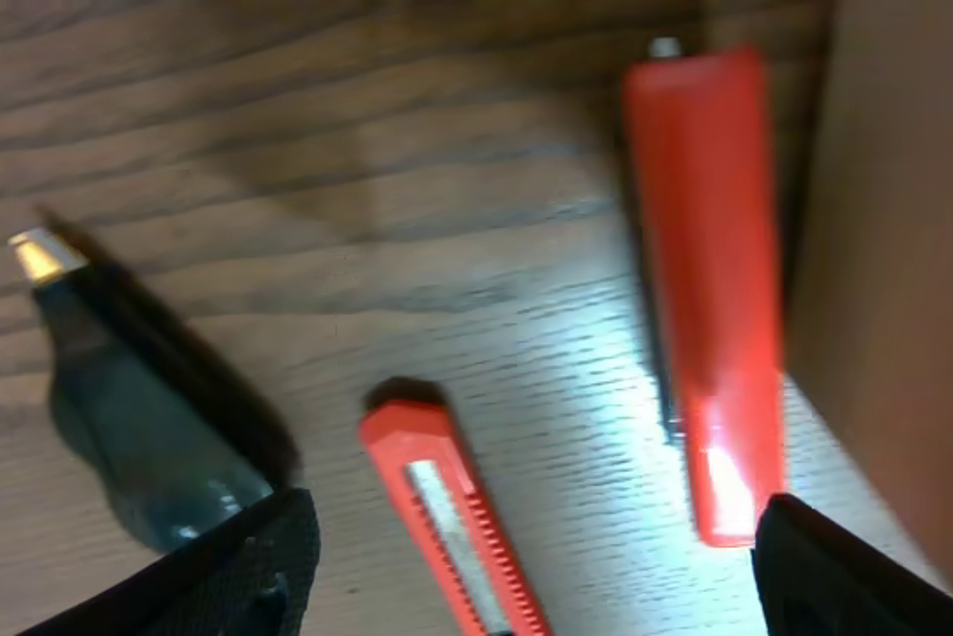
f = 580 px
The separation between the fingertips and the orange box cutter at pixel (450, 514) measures 77 mm.
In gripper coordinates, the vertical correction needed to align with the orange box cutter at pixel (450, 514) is 51 mm down.
